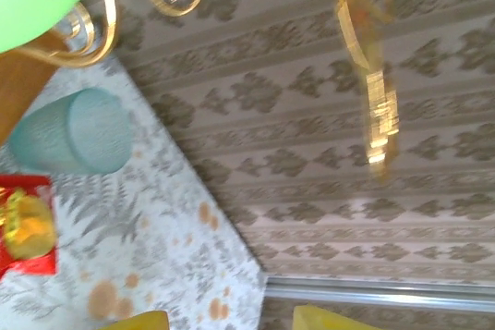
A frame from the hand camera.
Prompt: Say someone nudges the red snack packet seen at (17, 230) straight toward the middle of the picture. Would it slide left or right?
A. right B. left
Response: A.

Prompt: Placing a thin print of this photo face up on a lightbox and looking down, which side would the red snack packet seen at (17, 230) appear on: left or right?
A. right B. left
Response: B.

